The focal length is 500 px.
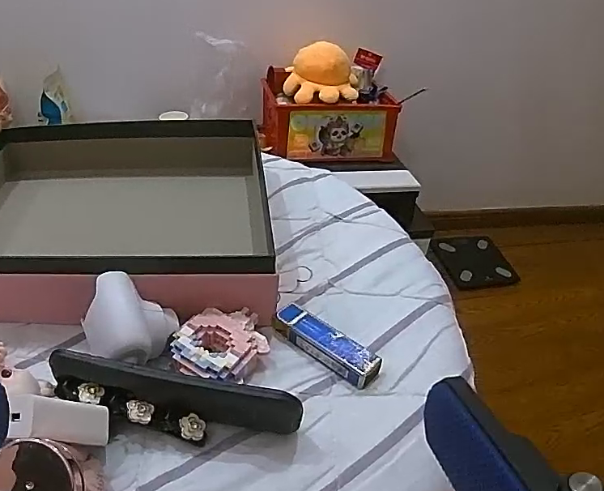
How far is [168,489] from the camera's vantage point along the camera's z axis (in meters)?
0.237

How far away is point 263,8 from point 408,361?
1137 mm

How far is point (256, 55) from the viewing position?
1279 mm

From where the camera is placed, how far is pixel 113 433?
261 mm

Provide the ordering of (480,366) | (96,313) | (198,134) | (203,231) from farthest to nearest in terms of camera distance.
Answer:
(480,366), (198,134), (203,231), (96,313)

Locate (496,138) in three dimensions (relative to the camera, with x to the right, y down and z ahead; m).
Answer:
(0.691, -0.362, 1.629)

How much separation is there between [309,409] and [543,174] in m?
1.798

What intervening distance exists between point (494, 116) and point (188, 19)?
3.391ft

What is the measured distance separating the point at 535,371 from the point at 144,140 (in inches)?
49.11

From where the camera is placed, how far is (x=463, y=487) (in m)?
0.092

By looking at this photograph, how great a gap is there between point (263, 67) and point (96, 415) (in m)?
1.209

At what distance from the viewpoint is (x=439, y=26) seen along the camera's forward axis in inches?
53.01

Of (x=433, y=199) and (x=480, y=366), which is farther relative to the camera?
(x=433, y=199)

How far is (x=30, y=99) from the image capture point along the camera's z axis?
1187 mm

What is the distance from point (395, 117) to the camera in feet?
4.046

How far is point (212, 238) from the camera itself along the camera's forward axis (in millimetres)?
423

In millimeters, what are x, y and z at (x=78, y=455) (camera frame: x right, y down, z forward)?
(-110, 109, 220)

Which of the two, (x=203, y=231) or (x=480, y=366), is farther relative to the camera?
(x=480, y=366)

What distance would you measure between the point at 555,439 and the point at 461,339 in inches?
40.06

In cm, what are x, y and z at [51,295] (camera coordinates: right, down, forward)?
(-17.1, 3.5, 31.2)

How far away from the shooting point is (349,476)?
25.5 cm

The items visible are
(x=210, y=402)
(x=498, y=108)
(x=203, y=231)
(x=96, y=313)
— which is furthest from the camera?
(x=498, y=108)
